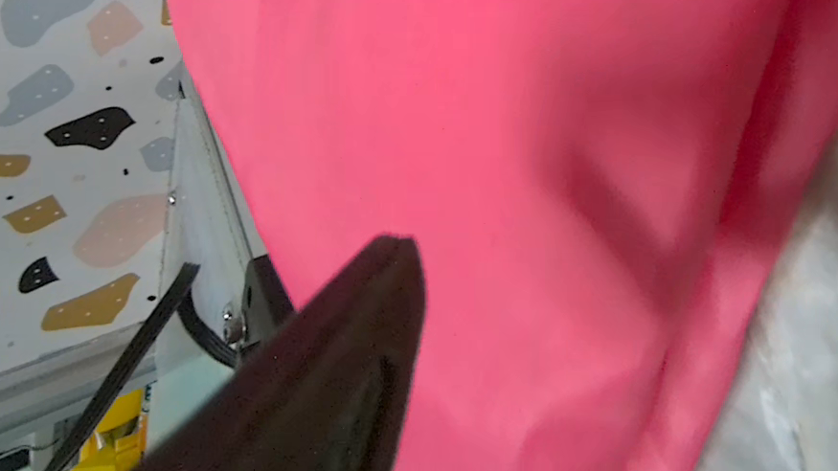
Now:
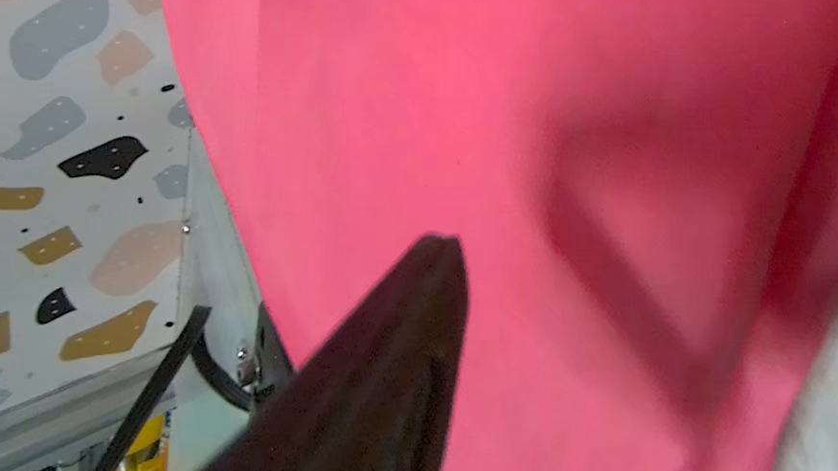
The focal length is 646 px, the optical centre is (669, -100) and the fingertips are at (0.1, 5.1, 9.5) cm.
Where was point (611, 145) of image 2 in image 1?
[595, 65]
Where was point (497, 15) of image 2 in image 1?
out of view
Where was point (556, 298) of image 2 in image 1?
[538, 221]
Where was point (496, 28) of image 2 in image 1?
out of view
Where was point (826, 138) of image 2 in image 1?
[789, 44]
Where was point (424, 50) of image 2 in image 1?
out of view
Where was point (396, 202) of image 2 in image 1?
[392, 135]
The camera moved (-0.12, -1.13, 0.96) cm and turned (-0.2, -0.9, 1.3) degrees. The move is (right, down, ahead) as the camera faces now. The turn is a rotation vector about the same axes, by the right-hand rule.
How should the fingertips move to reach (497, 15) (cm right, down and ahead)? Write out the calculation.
Match in image 1: out of view, so can't triangulate
Depth by eye ≈ 10.0 cm
Right of the camera = (x − centre x) × depth ÷ focal length = (497 − 669) × 10.0 ÷ 646 = -2.7 cm
Down from the camera = (y − centre y) × depth ÷ focal length = (15 − (-100)) × 10.0 ÷ 646 = 1.8 cm
Offset = (right, down, depth) − fingertips = (-2.7, 1.8, 10.0) − (0.1, 5.1, 9.5) = (-2.8, -3.3, 0.5) cm
Is that point where the fingertips would close? no
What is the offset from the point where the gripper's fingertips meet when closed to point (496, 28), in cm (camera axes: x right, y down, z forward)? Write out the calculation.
Match in image 1: out of view, so can't triangulate
Depth by eye ≈ 10.0 cm
Right of the camera ≈ -2.7 cm
Down from the camera ≈ 1.8 cm
Offset = (right, down, depth) − fingertips = (-2.7, 1.8, 10.0) − (0.1, 5.1, 9.5) = (-2.8, -3.3, 0.5) cm
Is that point where the fingertips would close? no
